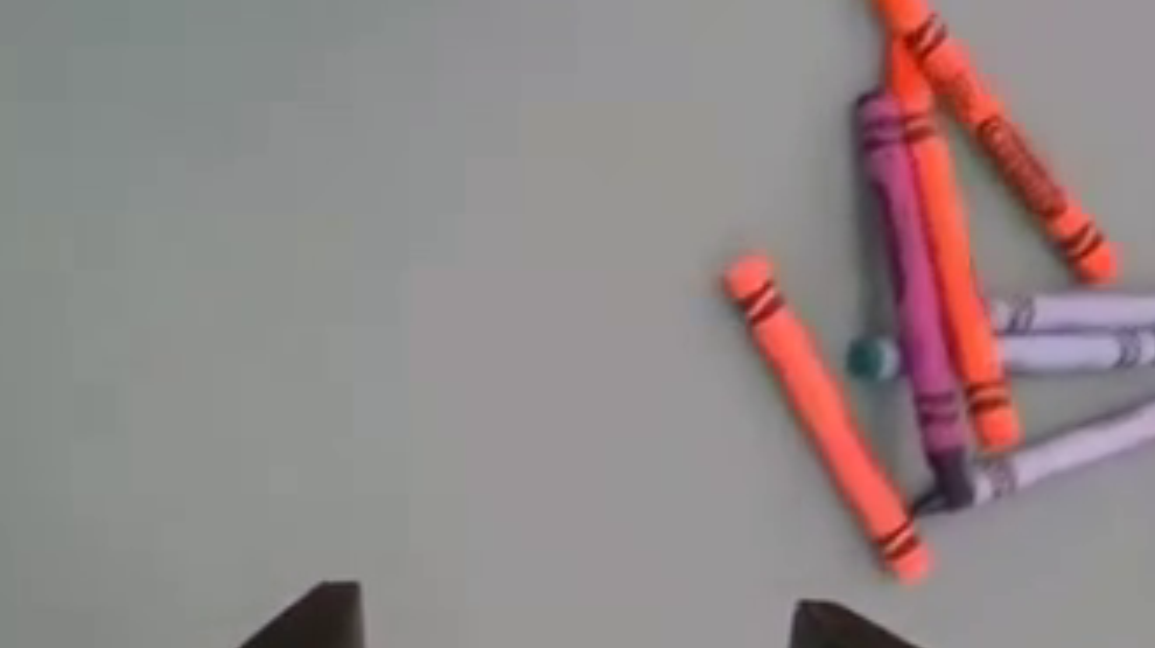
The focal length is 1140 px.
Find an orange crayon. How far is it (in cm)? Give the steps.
Position in the image: (782, 334)
Endpoints: (739, 258), (916, 580)
Apparent size = √((916 - 739)² + (580 - 258)²) = 367 px
Real size ≈ 7.8 cm
Distance from the camera = focal length × real size / apparent size = 1140 × 7.8 / 367 = 24.2 cm
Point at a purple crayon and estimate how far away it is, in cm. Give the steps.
Position in the image: (880, 131)
Endpoints: (891, 94), (941, 493)
Apparent size = √((941 - 891)² + (493 - 94)²) = 402 px
Real size ≈ 8.2 cm
Distance from the camera = focal length × real size / apparent size = 1140 × 8.2 / 402 = 23.3 cm
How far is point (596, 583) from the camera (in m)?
0.219
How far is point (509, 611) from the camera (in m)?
0.215
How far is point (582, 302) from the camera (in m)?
0.214
